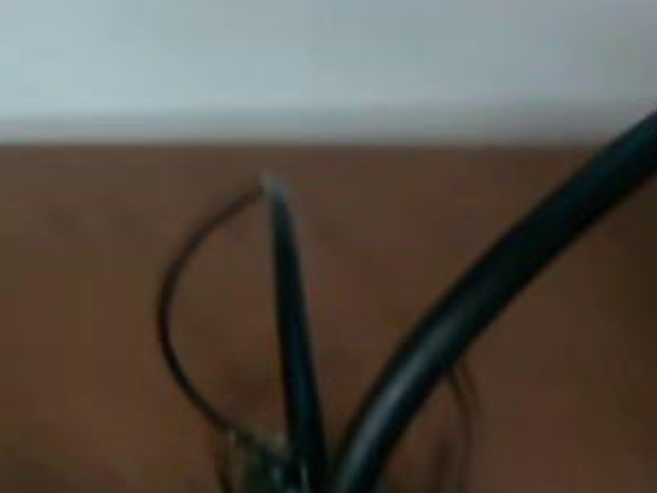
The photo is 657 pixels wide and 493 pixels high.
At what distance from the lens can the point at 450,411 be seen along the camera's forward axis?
512mm

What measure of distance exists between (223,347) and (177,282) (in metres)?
0.084

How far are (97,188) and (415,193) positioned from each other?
1.070 ft

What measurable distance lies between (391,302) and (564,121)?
0.223 metres

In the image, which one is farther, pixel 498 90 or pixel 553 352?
pixel 498 90

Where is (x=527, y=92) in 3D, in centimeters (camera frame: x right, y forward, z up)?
(17.0, 61.6, 13.2)

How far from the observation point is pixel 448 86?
0.625 m

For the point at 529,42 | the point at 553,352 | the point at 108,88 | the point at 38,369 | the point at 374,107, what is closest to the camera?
the point at 553,352

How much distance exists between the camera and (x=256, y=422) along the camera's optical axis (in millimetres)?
543

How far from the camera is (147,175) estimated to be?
27.80 inches

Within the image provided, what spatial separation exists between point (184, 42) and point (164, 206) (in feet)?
0.508

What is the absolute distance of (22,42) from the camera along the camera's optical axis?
2.245ft

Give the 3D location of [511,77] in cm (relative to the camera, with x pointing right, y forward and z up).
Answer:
(15.4, 60.4, 14.3)

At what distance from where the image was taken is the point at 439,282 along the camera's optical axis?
0.568 m

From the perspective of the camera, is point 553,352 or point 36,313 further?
point 36,313

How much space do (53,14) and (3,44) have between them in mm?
92

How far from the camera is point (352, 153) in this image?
660mm

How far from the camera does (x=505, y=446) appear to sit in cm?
49.1

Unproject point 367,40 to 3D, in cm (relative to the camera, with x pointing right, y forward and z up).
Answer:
(3.2, 59.7, 17.4)

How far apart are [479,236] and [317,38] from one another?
216 mm

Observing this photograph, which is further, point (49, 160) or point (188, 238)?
point (49, 160)

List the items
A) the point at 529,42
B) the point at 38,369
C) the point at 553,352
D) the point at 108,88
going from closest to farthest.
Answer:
the point at 553,352 → the point at 529,42 → the point at 38,369 → the point at 108,88

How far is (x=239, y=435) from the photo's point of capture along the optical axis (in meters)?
0.541
